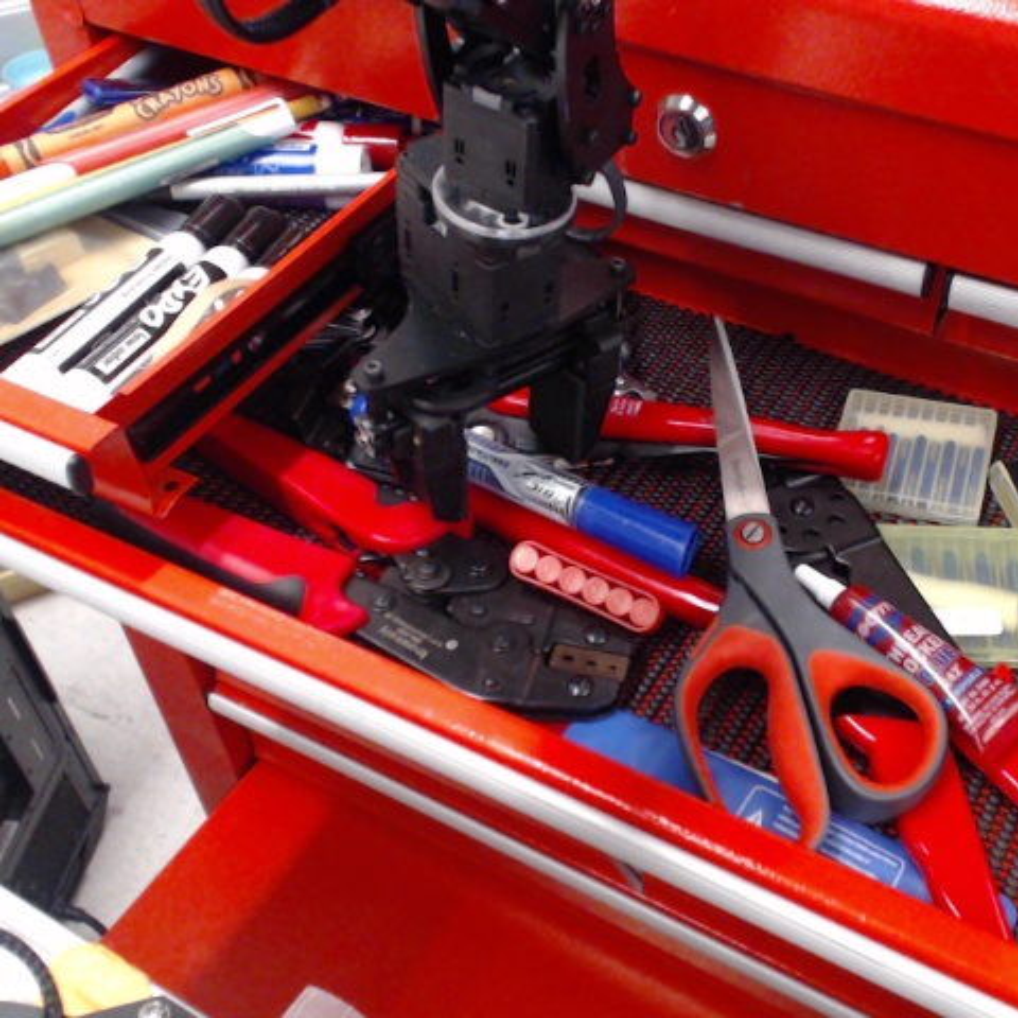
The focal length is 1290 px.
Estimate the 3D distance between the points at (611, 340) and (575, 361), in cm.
1.3
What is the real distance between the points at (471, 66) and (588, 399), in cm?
12.0
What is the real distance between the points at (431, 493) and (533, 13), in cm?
15.5
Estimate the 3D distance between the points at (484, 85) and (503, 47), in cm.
2.1
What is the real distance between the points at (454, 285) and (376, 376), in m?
0.035
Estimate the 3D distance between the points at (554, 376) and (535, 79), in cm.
12.0
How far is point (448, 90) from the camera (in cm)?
33.0
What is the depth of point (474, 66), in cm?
33.3
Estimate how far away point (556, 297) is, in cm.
38.3
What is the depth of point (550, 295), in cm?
38.0
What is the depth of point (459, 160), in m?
0.343
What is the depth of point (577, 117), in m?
0.327
